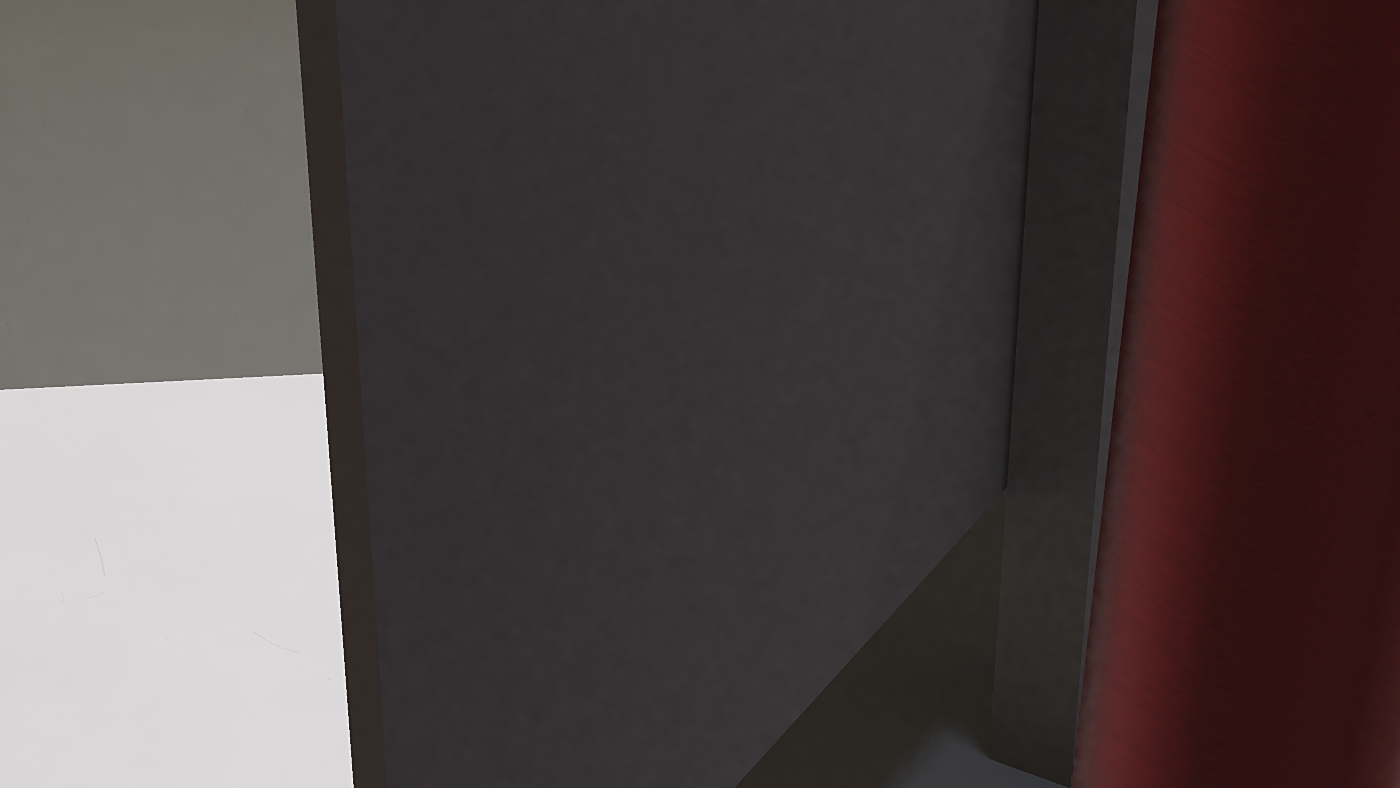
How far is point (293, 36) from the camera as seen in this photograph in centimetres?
298.5

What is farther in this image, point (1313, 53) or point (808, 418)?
point (808, 418)

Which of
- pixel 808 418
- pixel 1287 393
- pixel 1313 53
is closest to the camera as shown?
pixel 1313 53

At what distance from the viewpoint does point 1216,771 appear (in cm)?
37.8

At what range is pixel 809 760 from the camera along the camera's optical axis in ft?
2.882

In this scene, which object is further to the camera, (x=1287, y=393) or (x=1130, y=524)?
(x=1130, y=524)

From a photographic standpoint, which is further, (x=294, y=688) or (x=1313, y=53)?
(x=294, y=688)

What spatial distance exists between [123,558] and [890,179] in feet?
1.185

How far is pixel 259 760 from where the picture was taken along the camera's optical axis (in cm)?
89.4

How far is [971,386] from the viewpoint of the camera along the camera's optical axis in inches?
31.12

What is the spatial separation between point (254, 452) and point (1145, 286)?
697 millimetres

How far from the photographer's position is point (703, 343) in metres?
0.649

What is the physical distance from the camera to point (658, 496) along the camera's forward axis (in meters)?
0.651

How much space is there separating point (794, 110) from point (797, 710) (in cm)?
16.4

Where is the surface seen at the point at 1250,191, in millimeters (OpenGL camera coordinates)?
(59, 22, -337)

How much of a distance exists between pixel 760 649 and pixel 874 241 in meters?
0.097

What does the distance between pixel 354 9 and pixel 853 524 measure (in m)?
0.277

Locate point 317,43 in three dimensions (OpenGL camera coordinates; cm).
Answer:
(-6.1, 5.6, -50.5)

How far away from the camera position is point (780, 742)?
885 mm

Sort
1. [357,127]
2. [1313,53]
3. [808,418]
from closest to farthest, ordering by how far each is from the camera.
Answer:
[1313,53]
[357,127]
[808,418]

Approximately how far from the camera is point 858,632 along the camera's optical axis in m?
0.770

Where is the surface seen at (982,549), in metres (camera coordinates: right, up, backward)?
(0.087, -0.048, -0.964)

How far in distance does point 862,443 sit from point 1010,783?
17.0cm
